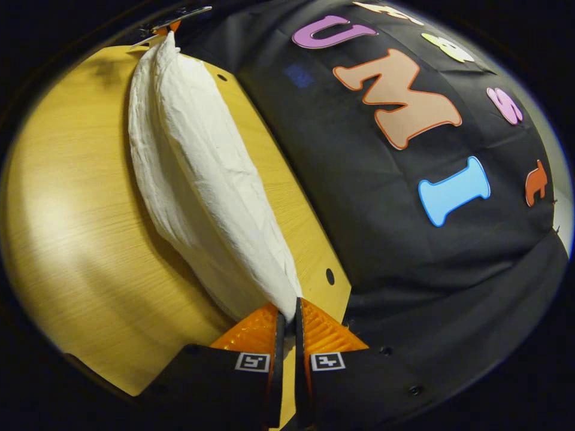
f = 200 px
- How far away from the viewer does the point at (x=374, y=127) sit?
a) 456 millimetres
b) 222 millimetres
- a) 456 millimetres
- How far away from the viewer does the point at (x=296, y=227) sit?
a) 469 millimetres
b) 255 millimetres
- a) 469 millimetres
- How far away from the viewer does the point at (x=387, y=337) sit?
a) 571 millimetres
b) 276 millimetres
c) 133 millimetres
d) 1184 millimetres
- a) 571 millimetres
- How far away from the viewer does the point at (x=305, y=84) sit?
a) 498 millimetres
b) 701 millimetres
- a) 498 millimetres
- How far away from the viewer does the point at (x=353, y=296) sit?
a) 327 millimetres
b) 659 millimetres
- b) 659 millimetres
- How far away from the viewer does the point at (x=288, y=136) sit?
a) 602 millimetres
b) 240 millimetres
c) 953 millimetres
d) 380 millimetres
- a) 602 millimetres
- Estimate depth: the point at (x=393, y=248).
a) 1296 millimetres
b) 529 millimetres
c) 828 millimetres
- b) 529 millimetres
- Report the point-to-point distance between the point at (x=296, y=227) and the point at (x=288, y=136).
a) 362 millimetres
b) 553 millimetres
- a) 362 millimetres
